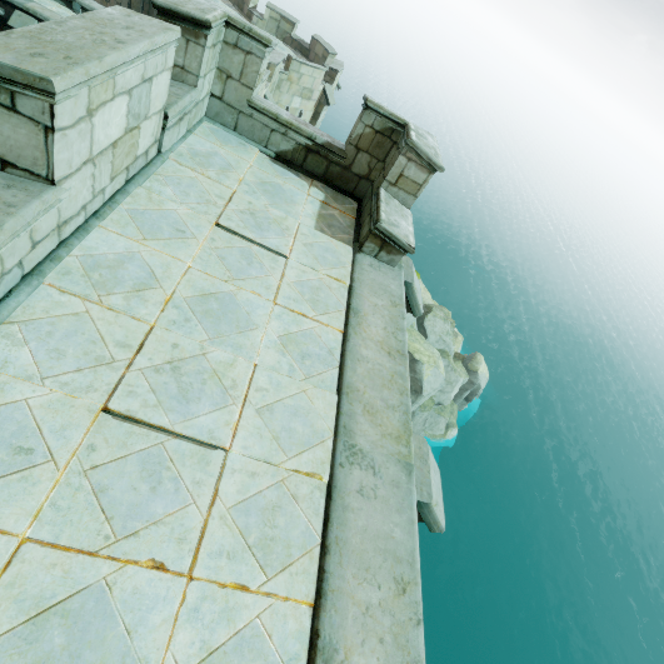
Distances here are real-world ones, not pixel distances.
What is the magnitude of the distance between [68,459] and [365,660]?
224cm

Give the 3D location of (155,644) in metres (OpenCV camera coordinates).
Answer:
(-0.95, 1.68, 2.12)

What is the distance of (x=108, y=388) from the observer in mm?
2886

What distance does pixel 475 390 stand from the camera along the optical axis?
35940 millimetres

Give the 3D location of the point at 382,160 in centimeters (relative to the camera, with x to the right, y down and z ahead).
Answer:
(79, -267, 630)

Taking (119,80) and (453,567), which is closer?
(119,80)

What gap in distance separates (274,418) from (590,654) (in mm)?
56690

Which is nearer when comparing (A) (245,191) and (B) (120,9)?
(B) (120,9)

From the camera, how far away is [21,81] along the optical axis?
8.39 ft

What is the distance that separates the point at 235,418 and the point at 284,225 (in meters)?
2.93

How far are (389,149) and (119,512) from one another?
5.83 m

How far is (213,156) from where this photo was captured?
5525 millimetres

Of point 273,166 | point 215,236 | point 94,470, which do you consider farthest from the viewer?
point 273,166

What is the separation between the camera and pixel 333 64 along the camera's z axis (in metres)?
24.9

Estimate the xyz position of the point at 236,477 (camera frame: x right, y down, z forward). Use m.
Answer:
(-0.69, 1.06, 2.90)

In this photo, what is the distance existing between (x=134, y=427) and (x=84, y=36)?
3.05 metres

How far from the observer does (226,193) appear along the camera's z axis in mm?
5153

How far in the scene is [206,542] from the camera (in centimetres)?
254

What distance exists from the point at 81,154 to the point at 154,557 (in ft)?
9.89

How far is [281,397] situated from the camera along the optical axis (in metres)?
3.50

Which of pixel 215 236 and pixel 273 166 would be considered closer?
pixel 215 236

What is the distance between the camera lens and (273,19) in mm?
27570

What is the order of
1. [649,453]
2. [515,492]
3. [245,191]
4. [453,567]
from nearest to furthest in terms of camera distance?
[245,191] → [453,567] → [515,492] → [649,453]
